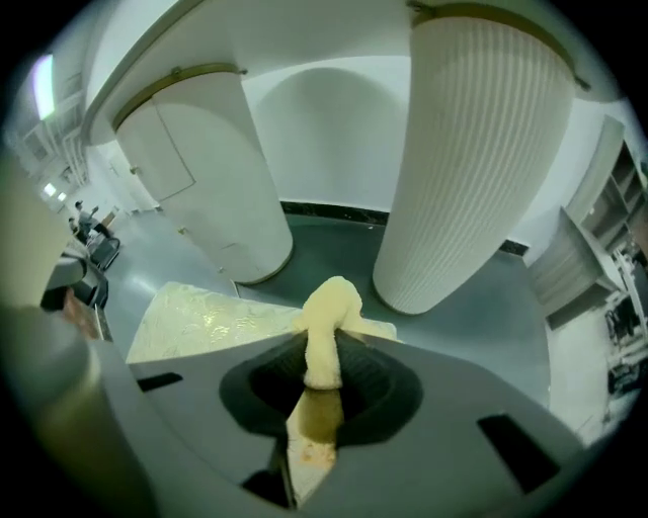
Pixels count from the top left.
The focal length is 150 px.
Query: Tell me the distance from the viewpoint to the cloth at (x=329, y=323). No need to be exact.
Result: The depth is 10 centimeters.
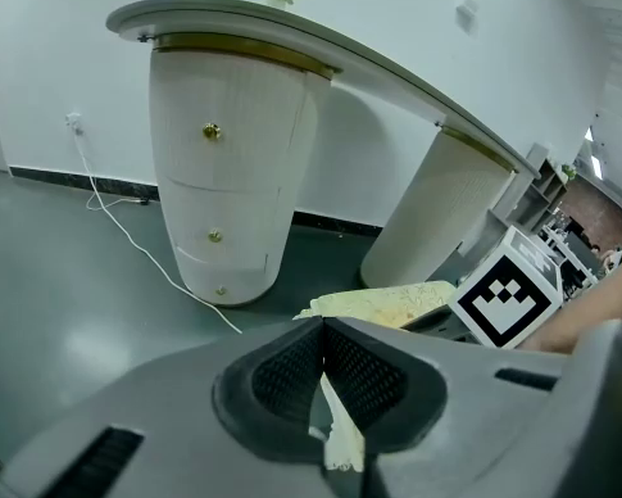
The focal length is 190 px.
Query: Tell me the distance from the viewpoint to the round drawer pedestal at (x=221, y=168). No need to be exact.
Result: The depth is 30 centimeters.
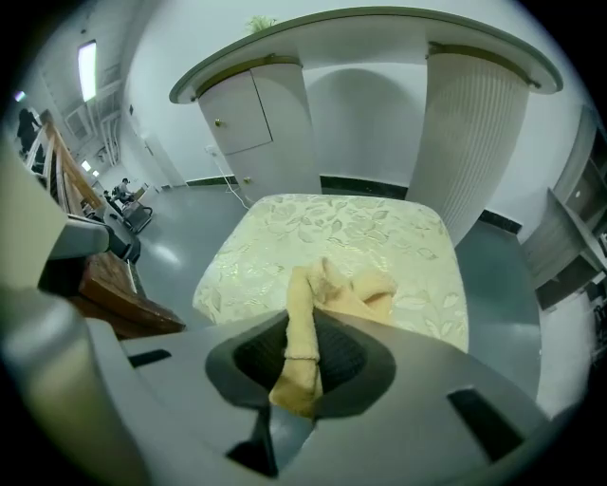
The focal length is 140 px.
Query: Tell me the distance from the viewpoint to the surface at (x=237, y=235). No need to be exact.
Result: The depth is 22 centimeters.
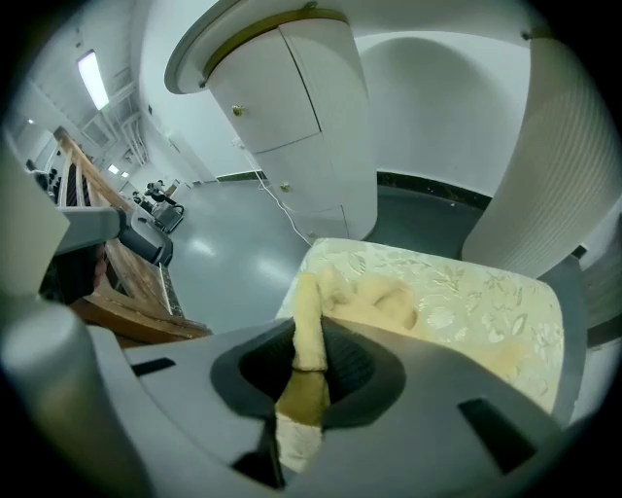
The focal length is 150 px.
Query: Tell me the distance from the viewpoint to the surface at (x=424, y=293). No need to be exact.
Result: The depth is 11 centimeters.
